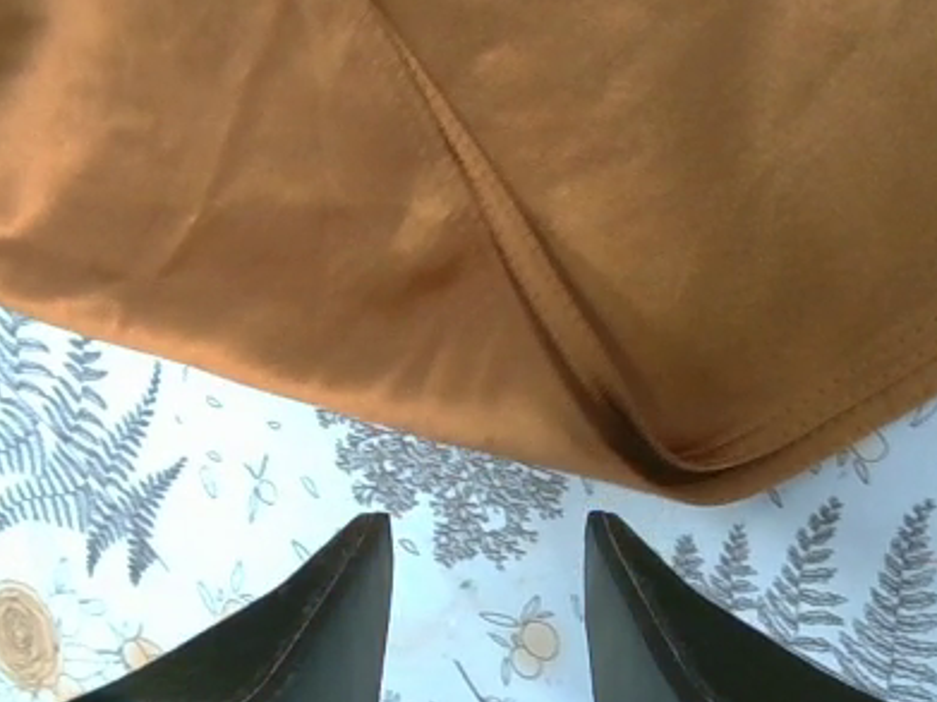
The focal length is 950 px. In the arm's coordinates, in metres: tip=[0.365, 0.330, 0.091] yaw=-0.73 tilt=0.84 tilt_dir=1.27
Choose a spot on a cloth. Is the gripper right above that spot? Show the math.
Cloth: pixel (641, 156)
Where the gripper would land: (620, 462)
Error right in the image ≈ 0.003 m
Error up in the image ≈ 0.067 m
Image right, in the arm's axes = (cos(yaw), sin(yaw)) = (cos(-0.73), sin(-0.73)) = (0.745, -0.667)
Image up, in the arm's axes = (-sin(yaw), cos(yaw)) = (0.667, 0.745)
Move = error right · image right + error up · image up = 0.003 · (0.745, -0.667) + 0.067 · (0.667, 0.745) = (0.047, 0.048) m
New position = tip + move = (0.365, 0.330) + (0.047, 0.048) = (0.412, 0.378) m
Length of the move = √(0.047² + 0.048²) = 0.067 m
Lined up (within 0.02 m)? 0.067 ≥ 0.02, so no
